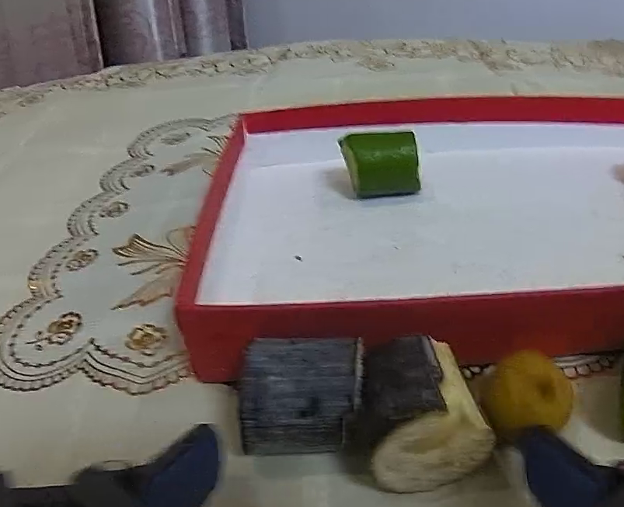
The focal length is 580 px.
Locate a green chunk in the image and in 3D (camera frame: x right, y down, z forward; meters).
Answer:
[381, 164], at (0.033, -0.043, 0.280)

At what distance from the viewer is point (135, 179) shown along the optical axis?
1.167 ft

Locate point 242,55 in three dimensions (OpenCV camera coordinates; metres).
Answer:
(-0.077, -0.210, 0.592)

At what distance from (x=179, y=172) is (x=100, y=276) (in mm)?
108

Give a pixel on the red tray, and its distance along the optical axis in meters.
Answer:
(533, 322), 0.178 meters

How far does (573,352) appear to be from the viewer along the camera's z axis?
7.34 inches

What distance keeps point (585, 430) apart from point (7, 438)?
200 millimetres

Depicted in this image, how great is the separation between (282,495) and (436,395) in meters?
0.055

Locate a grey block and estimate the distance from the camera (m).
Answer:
(300,396), 0.155 m

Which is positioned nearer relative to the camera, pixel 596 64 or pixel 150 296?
pixel 150 296

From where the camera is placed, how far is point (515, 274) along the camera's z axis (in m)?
0.235

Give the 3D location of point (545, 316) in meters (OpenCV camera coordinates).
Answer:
(0.075, 0.020, 0.177)

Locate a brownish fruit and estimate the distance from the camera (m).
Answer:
(529,400), 0.154 m

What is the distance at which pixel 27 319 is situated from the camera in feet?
0.802

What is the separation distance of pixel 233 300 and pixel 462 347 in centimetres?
9.6

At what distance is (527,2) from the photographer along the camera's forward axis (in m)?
1.081

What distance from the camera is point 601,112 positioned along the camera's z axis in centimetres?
32.8

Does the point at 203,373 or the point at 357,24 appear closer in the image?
the point at 203,373

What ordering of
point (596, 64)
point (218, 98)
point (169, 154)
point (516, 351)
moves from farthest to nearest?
point (596, 64)
point (218, 98)
point (169, 154)
point (516, 351)

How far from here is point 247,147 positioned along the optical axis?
337 mm

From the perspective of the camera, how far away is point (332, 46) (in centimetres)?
58.8
